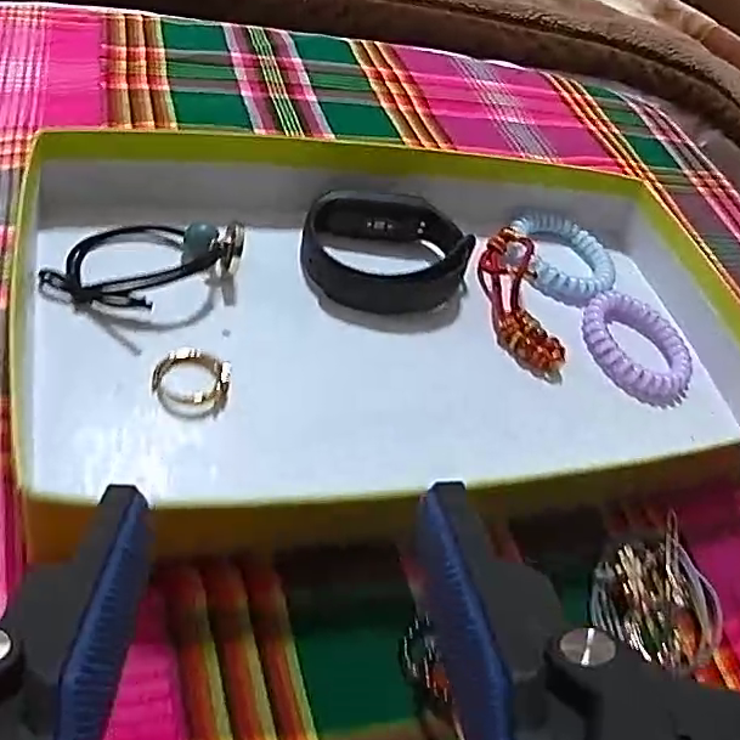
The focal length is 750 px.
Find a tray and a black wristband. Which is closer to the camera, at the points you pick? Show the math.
Tray: pixel (349, 414), depth ≈ 23.1 cm
Black wristband: pixel (342, 216), depth ≈ 28.7 cm
Depths: 23.1 < 28.7
Answer: tray
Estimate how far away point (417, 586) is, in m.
0.196
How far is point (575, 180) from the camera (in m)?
0.324
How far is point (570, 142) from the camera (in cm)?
40.9
